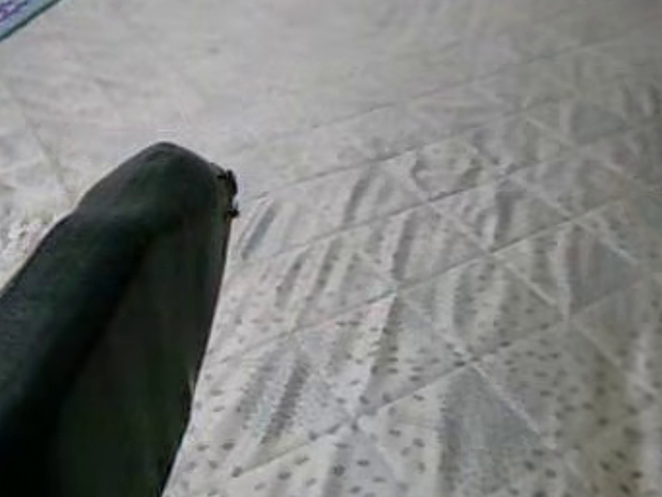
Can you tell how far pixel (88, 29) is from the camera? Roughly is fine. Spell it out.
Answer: one thousand one hundred twenty-eight millimetres
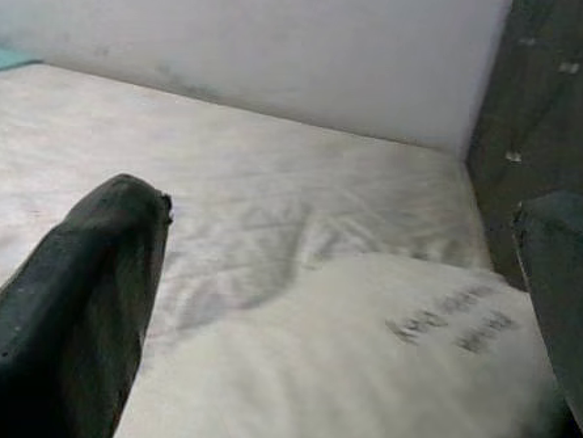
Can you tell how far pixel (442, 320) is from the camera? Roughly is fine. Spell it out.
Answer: four hundred eighty-four millimetres
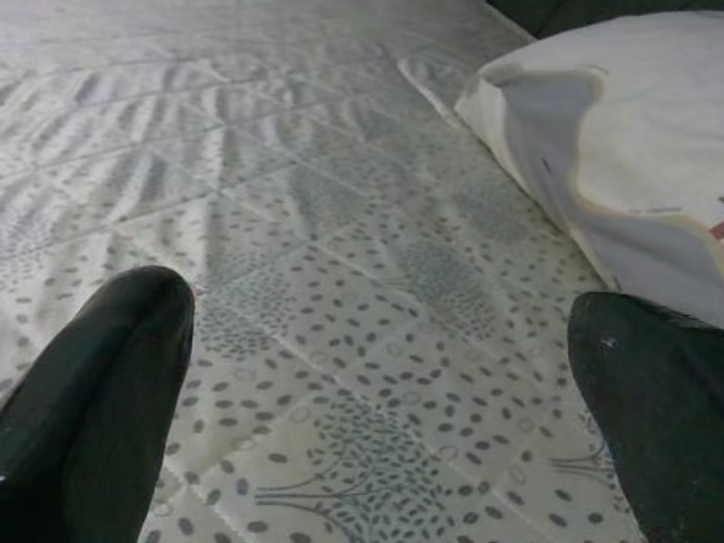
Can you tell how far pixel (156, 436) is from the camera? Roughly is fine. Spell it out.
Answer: eighty-five millimetres
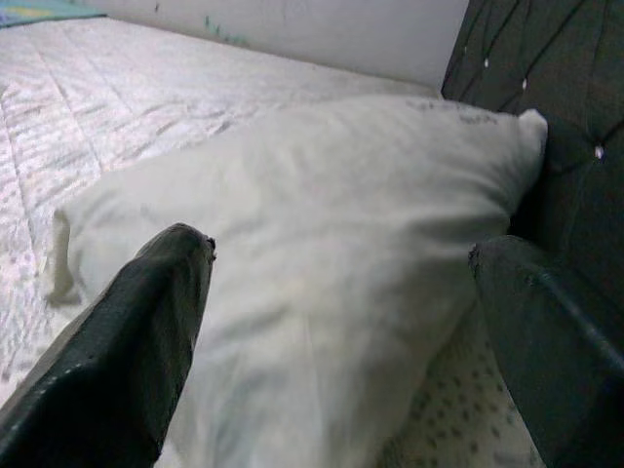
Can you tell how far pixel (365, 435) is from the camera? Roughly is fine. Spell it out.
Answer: one hundred seventy-six millimetres
